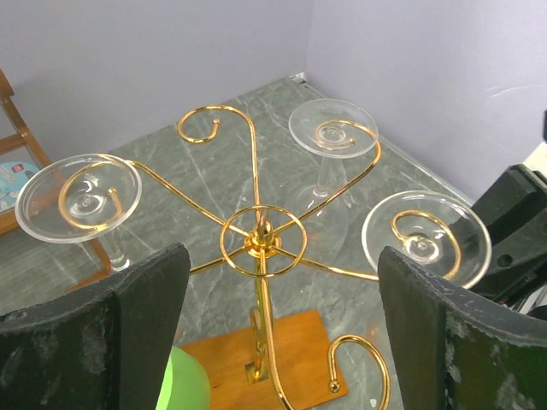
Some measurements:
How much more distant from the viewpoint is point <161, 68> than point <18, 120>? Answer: About 8.9 in.
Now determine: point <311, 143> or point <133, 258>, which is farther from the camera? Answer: Point <133, 258>.
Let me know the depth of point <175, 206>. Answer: About 25.9 in.
